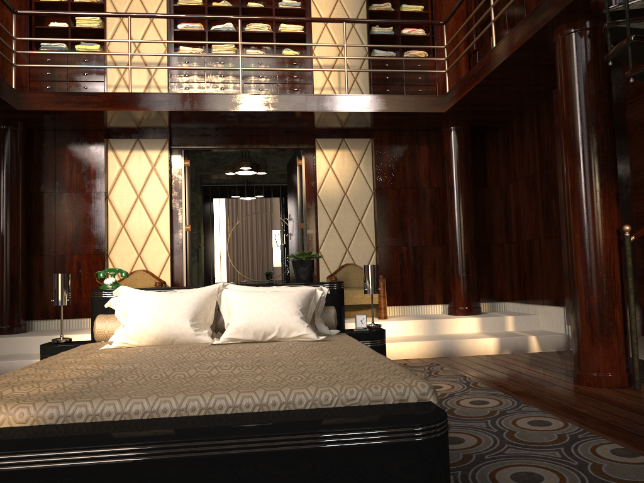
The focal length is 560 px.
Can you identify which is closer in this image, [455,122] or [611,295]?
[611,295]

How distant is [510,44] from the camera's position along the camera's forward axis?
391 centimetres

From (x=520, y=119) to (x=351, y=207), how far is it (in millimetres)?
1868

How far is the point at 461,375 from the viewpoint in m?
3.75

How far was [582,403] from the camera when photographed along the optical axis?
287 cm

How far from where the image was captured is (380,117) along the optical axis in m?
5.34

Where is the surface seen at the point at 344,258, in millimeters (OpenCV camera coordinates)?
(232, 173, 5790)

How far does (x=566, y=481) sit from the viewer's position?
71.0 inches

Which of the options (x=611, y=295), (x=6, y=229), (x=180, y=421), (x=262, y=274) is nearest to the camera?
(x=180, y=421)

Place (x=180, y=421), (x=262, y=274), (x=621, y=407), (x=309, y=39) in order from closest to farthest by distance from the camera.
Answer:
(x=180, y=421) < (x=621, y=407) < (x=309, y=39) < (x=262, y=274)

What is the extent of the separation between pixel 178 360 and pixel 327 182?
383 cm

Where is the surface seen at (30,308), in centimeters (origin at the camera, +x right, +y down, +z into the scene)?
(-276, 63, 528)

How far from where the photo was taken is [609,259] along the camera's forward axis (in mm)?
3269

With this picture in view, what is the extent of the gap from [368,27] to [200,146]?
2249 mm

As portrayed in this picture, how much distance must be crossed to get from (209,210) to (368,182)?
262 centimetres

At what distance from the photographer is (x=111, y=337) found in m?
2.99

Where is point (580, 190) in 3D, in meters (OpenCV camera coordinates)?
(1.55, -0.30, 3.34)

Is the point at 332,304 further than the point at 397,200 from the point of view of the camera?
No

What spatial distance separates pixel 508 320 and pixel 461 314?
0.44 metres

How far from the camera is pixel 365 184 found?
5.86 m

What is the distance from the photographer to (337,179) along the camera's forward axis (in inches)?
230

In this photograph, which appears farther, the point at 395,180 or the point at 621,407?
the point at 395,180

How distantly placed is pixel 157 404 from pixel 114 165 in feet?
14.8
